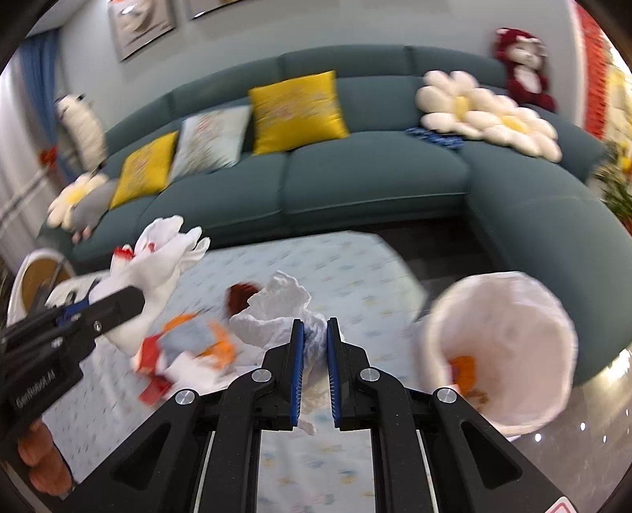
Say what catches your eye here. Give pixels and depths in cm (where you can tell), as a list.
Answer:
- round stool [33,278]
- white-lined trash bin [503,349]: 34.7 cm
- crumpled white tissue [274,310]: 15.0 cm

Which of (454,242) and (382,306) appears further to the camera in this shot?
(454,242)

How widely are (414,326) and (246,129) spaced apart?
3.928 feet

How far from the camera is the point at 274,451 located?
22.9 centimetres

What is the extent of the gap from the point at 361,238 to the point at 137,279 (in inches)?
16.30

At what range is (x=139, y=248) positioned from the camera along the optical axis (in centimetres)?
13.5

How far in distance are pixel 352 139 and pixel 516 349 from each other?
3.182 feet

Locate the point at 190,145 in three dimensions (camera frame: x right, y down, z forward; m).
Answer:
(-0.623, -0.560, 1.038)

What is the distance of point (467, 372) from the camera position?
41.9cm

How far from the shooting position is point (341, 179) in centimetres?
81.5

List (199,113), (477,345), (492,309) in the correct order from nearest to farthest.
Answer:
(492,309), (477,345), (199,113)

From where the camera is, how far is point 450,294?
0.321m

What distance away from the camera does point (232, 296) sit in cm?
39.5

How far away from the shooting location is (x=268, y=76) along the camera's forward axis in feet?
3.564

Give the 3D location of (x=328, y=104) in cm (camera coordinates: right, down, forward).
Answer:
(5.6, -70.4, 99.8)

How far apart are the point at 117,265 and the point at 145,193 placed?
1.277m

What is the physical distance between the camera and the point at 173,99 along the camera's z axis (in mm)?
1122

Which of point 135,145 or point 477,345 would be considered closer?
point 477,345
